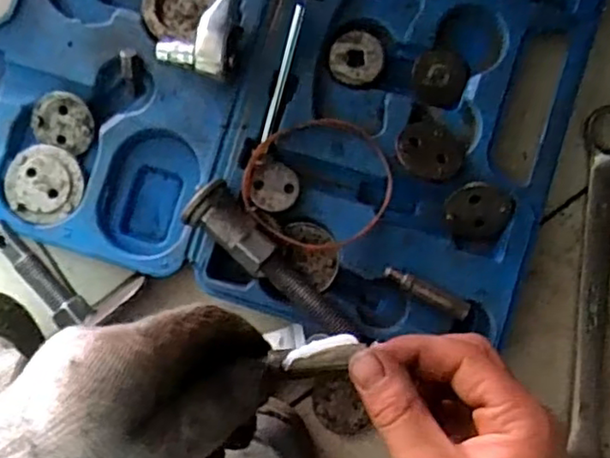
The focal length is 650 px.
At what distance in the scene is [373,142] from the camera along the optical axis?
39.7cm

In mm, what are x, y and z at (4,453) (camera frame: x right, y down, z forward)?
(-101, 75, 225)

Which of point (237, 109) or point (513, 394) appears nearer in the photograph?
point (513, 394)

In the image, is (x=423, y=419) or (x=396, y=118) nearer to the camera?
(x=423, y=419)

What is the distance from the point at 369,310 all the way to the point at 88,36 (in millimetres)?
250

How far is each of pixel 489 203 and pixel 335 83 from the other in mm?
123

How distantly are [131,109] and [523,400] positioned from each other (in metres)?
0.297

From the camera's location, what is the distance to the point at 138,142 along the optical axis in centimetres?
42.7

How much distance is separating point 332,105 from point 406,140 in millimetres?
54

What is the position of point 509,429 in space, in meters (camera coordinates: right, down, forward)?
(0.079, 0.077, 0.248)

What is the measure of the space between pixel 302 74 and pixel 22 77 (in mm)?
181

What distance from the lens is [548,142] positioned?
1.294ft

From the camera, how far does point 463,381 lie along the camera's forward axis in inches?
10.40

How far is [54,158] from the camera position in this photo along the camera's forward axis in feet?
1.388

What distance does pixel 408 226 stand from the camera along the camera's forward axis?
399 millimetres

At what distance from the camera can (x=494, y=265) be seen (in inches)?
15.56

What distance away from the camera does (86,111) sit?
1.392 feet

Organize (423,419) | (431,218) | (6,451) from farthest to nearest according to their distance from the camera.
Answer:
(431,218)
(423,419)
(6,451)

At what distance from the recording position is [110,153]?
41.9 centimetres

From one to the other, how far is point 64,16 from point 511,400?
0.355 m

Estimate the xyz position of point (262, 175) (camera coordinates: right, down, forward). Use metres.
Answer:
(-0.026, -0.033, 0.402)

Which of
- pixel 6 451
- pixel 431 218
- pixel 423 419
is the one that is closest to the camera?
pixel 6 451

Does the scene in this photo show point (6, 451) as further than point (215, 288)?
No
